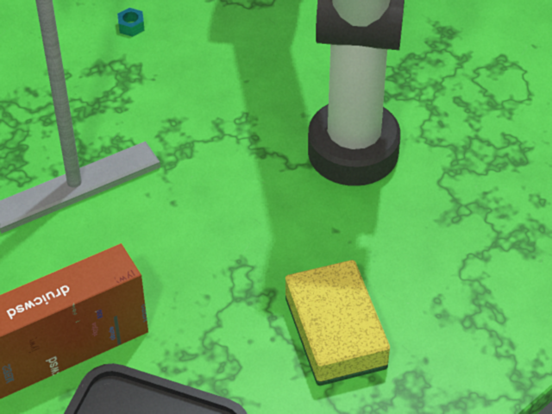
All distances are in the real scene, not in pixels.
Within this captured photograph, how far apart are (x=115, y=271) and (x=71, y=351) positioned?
0.081 metres

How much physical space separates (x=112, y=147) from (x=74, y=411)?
11.74 inches

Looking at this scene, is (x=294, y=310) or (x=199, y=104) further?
(x=199, y=104)

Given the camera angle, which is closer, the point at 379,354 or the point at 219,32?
the point at 379,354

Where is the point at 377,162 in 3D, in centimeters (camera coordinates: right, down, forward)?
(9.2, -4.0, 133.6)

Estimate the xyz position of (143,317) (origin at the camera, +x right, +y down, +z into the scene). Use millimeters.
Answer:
(-111, 93, 1235)

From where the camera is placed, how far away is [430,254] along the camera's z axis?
1308mm

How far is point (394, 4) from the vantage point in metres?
1.206

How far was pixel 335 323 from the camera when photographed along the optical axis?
122.1 centimetres

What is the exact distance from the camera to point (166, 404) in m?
1.206

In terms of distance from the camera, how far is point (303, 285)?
1.246 meters

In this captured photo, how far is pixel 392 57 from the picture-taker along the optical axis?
146.7cm

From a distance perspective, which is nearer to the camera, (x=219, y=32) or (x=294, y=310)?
(x=294, y=310)

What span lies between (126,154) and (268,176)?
13.4 cm

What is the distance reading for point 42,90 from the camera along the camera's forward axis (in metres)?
1.439

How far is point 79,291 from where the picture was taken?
1.181 metres

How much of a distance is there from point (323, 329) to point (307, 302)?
3.0 cm
